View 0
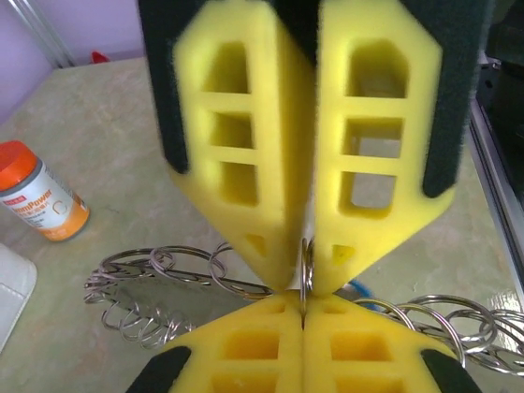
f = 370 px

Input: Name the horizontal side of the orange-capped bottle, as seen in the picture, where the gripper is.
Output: right
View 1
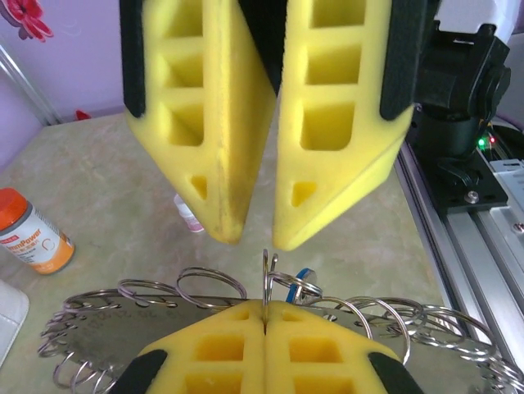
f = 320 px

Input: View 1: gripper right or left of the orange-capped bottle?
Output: right
